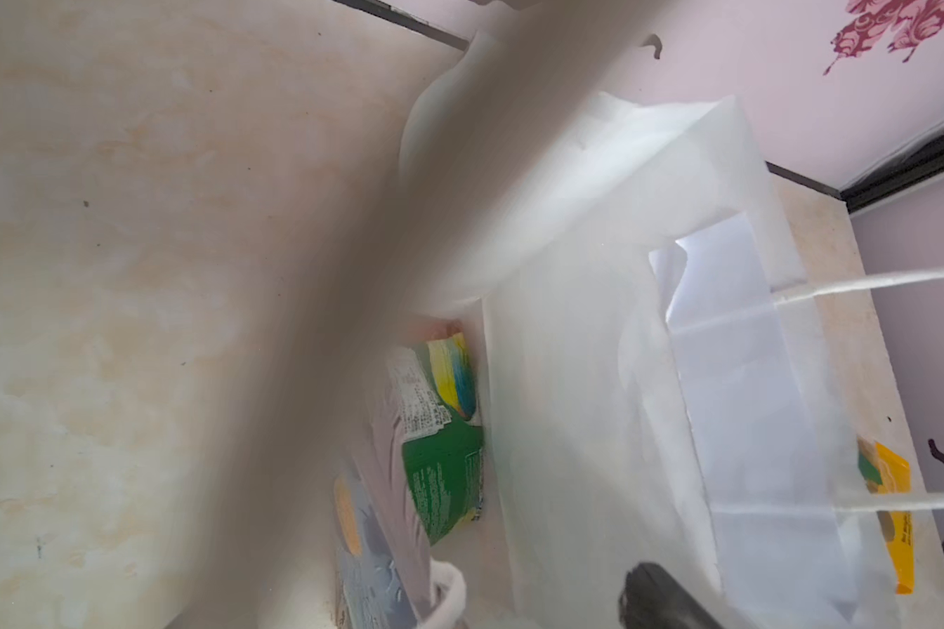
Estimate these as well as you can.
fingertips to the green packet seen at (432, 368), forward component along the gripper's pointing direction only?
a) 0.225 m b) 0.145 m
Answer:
a) 0.225 m
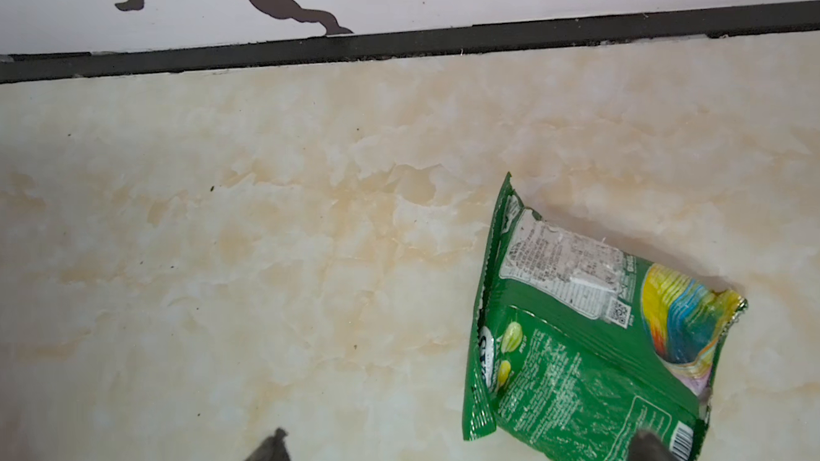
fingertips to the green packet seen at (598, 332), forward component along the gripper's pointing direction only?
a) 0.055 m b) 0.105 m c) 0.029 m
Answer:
b) 0.105 m
